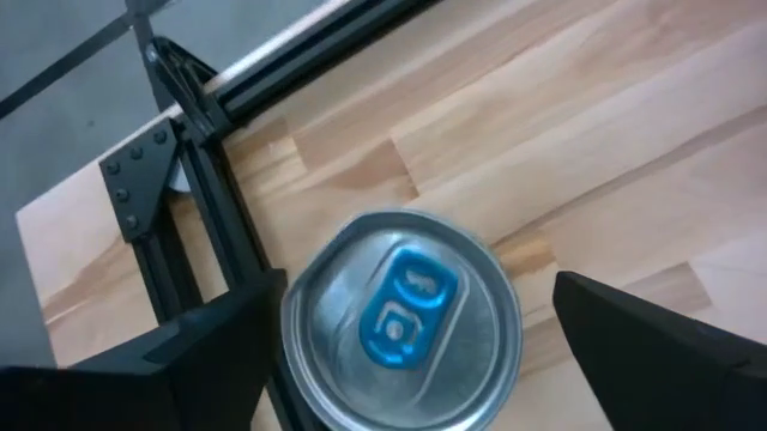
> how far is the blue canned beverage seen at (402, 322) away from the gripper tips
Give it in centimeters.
2.9 cm.
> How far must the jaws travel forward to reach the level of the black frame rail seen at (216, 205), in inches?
5.0 in.
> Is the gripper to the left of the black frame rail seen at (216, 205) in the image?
No.
